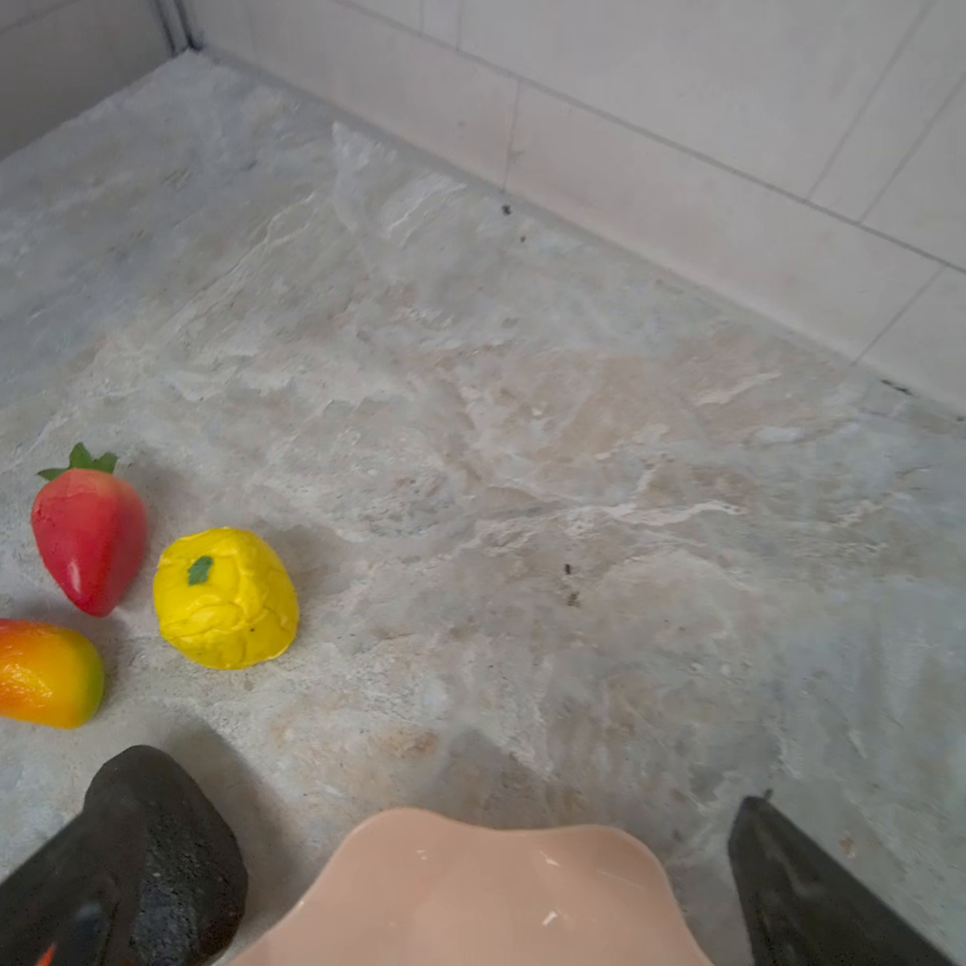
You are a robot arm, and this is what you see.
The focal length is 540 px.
**Would shoving the red-to-orange mango rightward bring it closer to the middle of the picture?
[1] yes [2] no**
1

**To decrease the gap between the bumpy yellow citrus and the red-to-orange mango by moving only the bumpy yellow citrus, do I sweep it right or left in the image?
[1] right [2] left**
2

**If someone said the camera shows the bumpy yellow citrus on the gripper's right, would you agree or disagree?
[1] agree [2] disagree**
2

